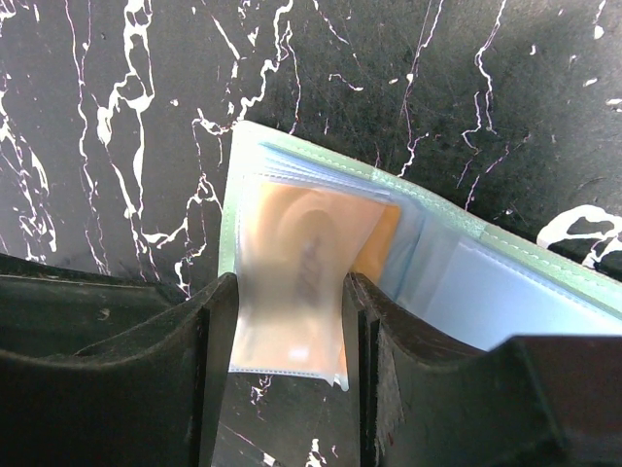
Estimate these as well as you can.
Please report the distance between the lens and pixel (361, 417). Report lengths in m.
0.11 m
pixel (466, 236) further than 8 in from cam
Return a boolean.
False
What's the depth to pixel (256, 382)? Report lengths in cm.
22 cm
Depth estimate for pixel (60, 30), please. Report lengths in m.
0.19 m
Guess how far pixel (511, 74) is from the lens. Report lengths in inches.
4 in
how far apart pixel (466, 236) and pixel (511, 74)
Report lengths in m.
0.05 m
